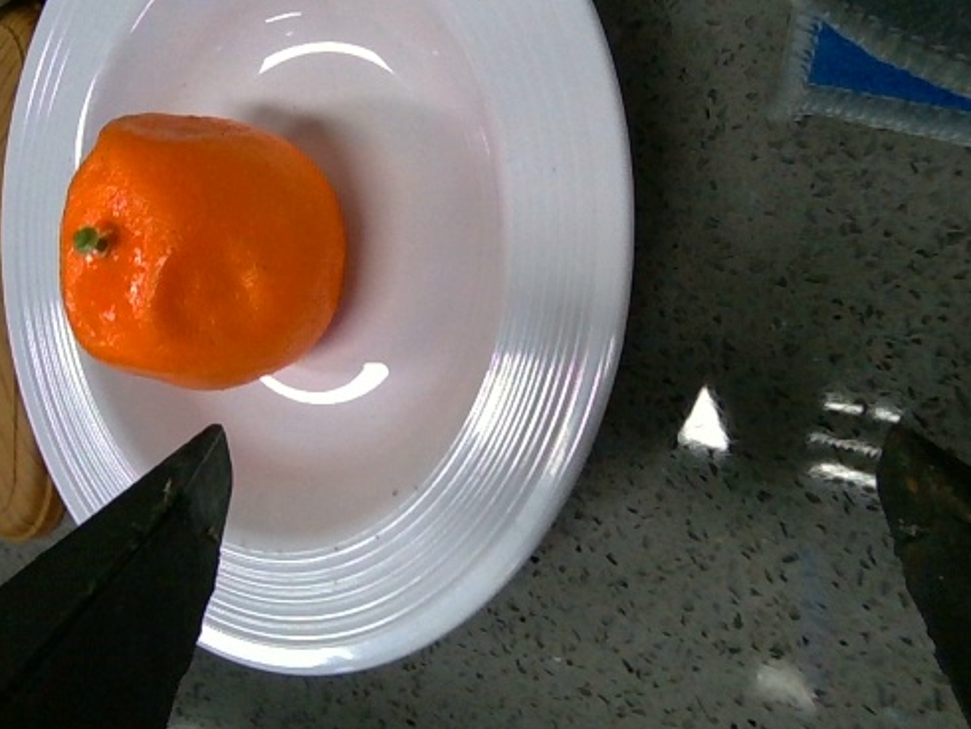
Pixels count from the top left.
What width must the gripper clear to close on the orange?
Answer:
7 cm
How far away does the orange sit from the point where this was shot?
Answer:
17 cm
